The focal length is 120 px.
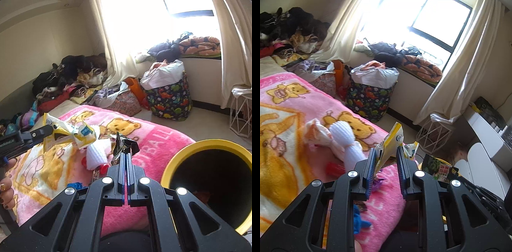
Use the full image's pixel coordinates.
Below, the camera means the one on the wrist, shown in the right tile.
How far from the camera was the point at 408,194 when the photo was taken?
0.065 meters

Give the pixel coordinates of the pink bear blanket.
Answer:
[278, 120]

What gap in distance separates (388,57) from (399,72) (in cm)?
24.3

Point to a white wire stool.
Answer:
(435, 134)

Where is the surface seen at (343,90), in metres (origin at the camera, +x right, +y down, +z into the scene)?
(-0.573, -0.483, 1.494)

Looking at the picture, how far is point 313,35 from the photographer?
0.988m

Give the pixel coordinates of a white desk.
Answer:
[487, 139]

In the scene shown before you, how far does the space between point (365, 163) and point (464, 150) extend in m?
1.409

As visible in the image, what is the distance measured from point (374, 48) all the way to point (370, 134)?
4.878 ft

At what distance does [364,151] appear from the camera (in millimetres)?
363

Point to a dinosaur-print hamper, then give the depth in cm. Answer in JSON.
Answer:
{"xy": [369, 97], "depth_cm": 117.6}

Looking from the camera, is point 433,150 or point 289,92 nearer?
point 289,92

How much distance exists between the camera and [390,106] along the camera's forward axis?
163.1cm

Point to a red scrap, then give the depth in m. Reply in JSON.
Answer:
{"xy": [332, 169], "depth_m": 0.241}

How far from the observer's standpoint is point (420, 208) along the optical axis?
0.192 ft

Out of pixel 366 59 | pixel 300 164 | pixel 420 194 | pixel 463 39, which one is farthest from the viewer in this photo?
pixel 366 59

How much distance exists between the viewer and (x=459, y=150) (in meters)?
1.115

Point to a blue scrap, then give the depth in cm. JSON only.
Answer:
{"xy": [360, 219], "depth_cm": 17.1}

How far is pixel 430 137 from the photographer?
58.39 inches

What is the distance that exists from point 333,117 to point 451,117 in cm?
120.0

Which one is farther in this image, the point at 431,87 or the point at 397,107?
the point at 397,107

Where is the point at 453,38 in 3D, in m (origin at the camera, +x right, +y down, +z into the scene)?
(1.223, -1.549, 1.452)

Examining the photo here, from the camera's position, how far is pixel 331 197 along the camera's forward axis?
64 millimetres
